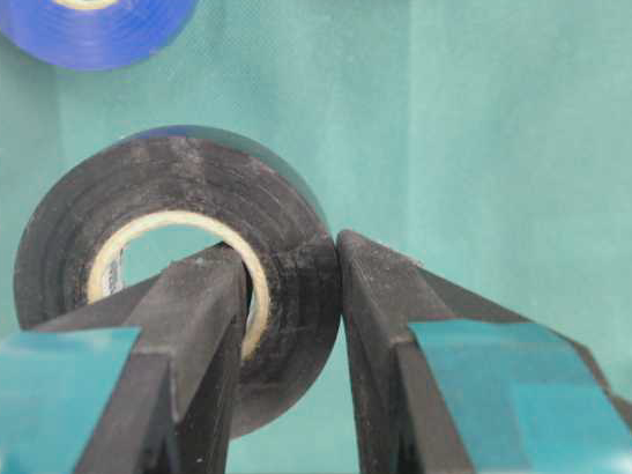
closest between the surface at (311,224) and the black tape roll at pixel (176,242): The surface at (311,224).
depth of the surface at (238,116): 26.2 cm.
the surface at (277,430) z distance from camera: 29.0 cm.
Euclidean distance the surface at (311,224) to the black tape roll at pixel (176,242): 14.3 cm.
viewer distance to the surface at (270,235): 13.7 cm.
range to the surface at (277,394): 14.7 cm.
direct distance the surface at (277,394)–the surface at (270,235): 3.3 cm.
